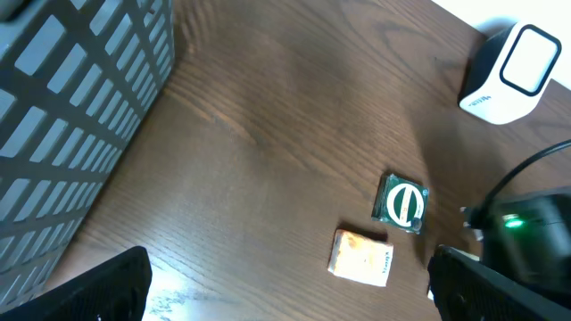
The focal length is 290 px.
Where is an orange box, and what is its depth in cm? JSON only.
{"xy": [361, 259], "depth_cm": 35.0}
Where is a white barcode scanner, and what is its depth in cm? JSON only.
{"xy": [508, 71], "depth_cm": 39.7}
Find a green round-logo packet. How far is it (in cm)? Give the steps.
Position in the image: (403, 203)
Opposite edges: (377, 194), (425, 211)
Size in pixels = √((425 - 377)² + (211 - 194)²) = 51 px
Actual size ≈ 6.7 cm
Distance from the camera = focal length × actual size / size in pixels = 290 × 6.7 / 51 = 38.1 cm
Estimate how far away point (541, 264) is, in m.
0.197
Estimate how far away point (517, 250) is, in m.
0.216
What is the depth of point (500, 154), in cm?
46.0
